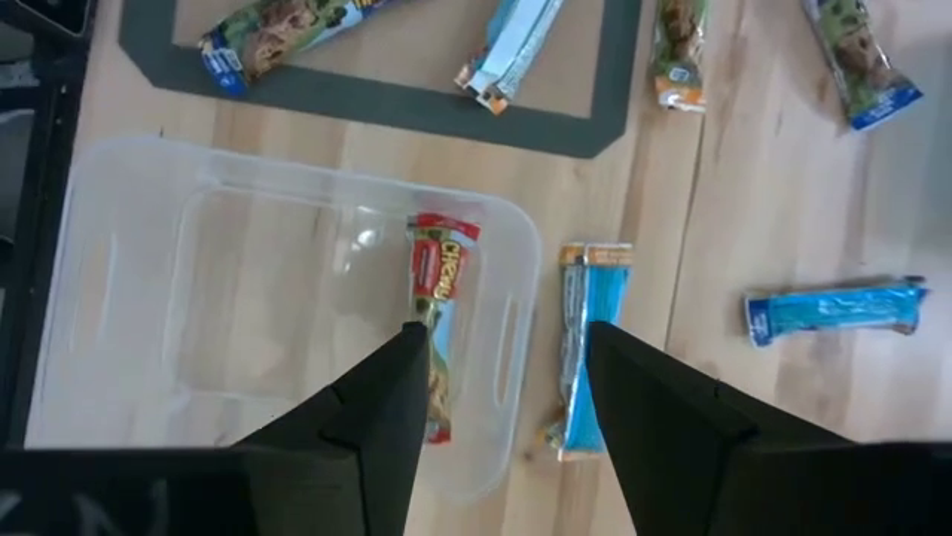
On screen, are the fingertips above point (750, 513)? Yes.
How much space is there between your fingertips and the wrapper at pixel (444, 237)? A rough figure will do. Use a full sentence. The straight-line distance between the gripper tips and the wrapper at pixel (444, 237) is 16 cm.
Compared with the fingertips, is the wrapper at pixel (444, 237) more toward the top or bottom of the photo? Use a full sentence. The wrapper at pixel (444, 237) is nearer the top of the photo than the fingertips.
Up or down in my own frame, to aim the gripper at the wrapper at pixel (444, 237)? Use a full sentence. To aim directly at the wrapper at pixel (444, 237), the end effector must shift, in its own frame, down.
